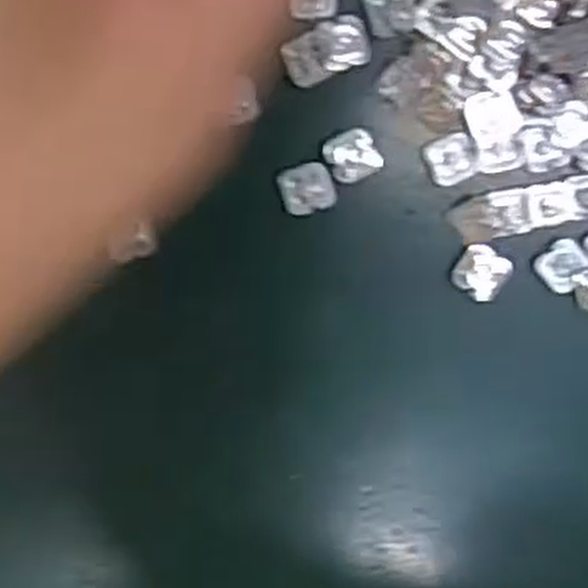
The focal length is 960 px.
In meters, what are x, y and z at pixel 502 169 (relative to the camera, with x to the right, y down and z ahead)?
(0.046, -0.028, 0.214)

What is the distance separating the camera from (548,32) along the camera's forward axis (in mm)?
206

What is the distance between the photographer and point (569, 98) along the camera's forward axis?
0.210 m

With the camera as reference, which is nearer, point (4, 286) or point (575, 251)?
point (4, 286)

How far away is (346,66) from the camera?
205 millimetres

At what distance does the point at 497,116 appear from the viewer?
0.210m

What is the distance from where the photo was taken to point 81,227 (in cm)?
10.3

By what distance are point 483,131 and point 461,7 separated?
2.7cm

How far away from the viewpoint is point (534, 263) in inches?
8.58

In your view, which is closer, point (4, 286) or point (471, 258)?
point (4, 286)

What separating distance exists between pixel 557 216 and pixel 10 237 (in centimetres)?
14.8

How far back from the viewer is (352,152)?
0.208 meters

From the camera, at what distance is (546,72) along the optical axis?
20.9 cm

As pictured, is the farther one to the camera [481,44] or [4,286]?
[481,44]

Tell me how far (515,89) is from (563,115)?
0.012 m

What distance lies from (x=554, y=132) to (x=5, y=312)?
14.5 cm

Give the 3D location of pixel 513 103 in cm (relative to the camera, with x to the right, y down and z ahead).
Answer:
(4.7, -4.1, 21.0)

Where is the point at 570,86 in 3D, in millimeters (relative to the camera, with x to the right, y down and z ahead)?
(59, -45, 209)

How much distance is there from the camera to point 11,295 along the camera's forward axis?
10.3cm

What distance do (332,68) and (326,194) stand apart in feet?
0.089
